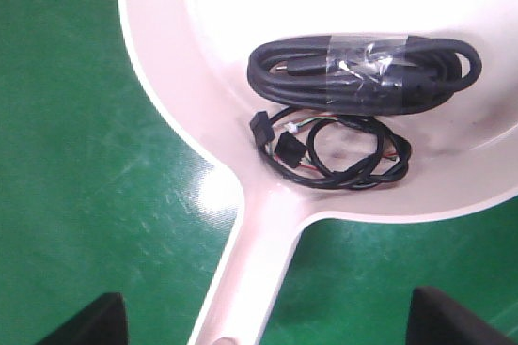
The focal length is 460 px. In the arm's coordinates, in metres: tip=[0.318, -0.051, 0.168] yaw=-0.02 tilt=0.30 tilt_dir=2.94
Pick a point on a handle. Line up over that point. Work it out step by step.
Handle: pixel (253, 267)
Where the gripper would land: (320, 218)
Gap right in the image ~ -0.028 m
Gap up in the image ~ -0.026 m
Image right, in the arm's axes = (cos(yaw), sin(yaw)) = (cos(-0.02), sin(-0.02)) = (1.000, -0.020)
Image up, in the arm's axes = (-sin(yaw), cos(yaw)) = (0.020, 1.000)
Move = gap right * image right + gap up * image up = -0.028 * (1.000, -0.020) + (-0.026) * (0.020, 1.000) = (-0.029, -0.025) m
New position = tip + move = (0.318, -0.051) + (-0.029, -0.025) = (0.289, -0.076) m
Length of the move = sqrt((-0.029)**2 + (-0.025)**2) = 0.038 m
Lined up already (within 0.02 m)? 0.038 >= 0.02, so no
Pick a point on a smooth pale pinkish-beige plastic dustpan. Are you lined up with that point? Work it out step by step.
Smooth pale pinkish-beige plastic dustpan: pixel (508, 131)
Where the gripper would land: (320, 218)
Gap right in the image ~ 0.075 m
Gap up in the image ~ 0.033 m
Image right, in the arm's axes = (cos(yaw), sin(yaw)) = (cos(-0.02), sin(-0.02)) = (1.000, -0.020)
Image up, in the arm's axes = (-sin(yaw), cos(yaw)) = (0.020, 1.000)
Move = gap right * image right + gap up * image up = 0.075 * (1.000, -0.020) + 0.033 * (0.020, 1.000) = (0.076, 0.032) m
New position = tip + move = (0.318, -0.051) + (0.076, 0.032) = (0.394, -0.019) m
Length of the move = sqrt(0.076**2 + 0.032**2) = 0.082 m
Lined up (within 0.02 m)? 0.082 >= 0.02, so no
